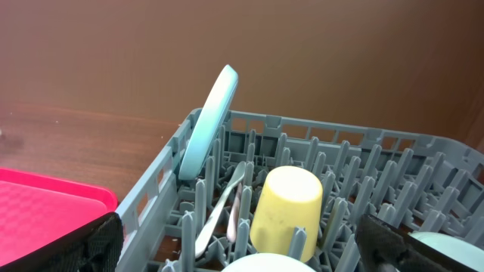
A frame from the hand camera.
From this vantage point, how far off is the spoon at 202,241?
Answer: 26.8 cm
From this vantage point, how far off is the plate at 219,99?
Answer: 28.5 cm
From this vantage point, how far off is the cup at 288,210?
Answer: 22.8 cm
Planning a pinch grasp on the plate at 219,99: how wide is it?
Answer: 2.5 cm
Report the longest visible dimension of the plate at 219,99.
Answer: 15.1 cm
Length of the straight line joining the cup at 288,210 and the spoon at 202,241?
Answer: 10.5 cm
